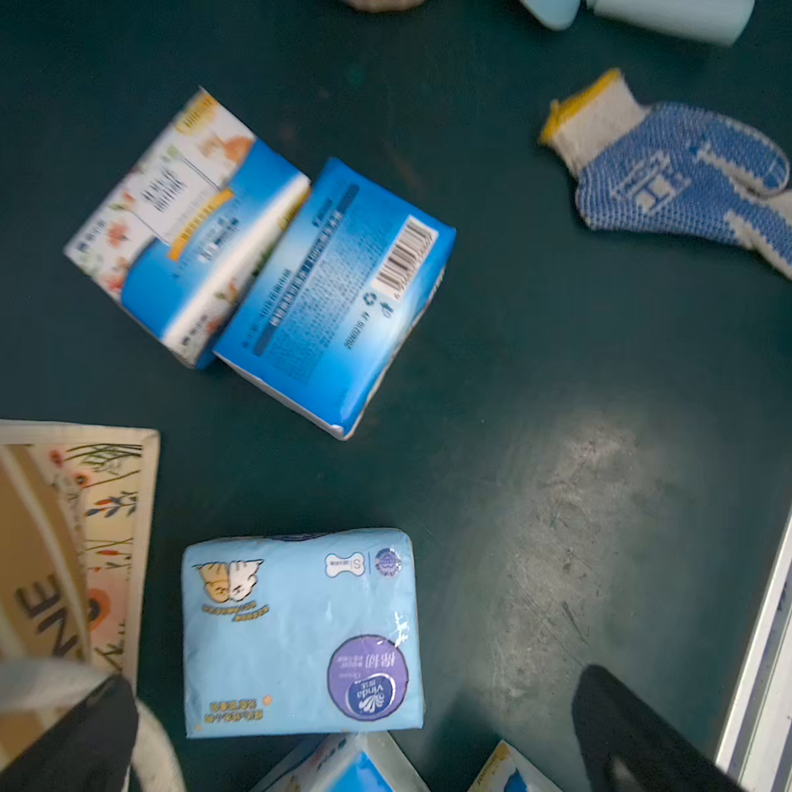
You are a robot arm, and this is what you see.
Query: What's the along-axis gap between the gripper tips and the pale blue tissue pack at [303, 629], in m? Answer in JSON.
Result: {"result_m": 0.112}
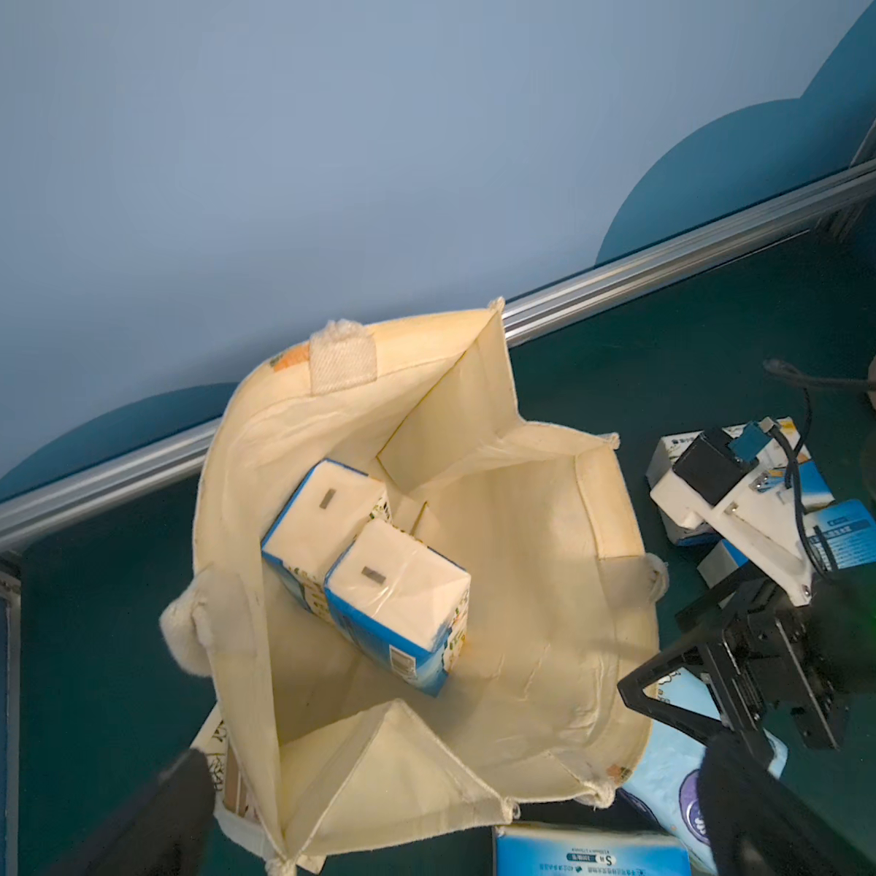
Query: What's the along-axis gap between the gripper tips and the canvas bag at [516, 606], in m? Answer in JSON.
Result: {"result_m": 0.257}
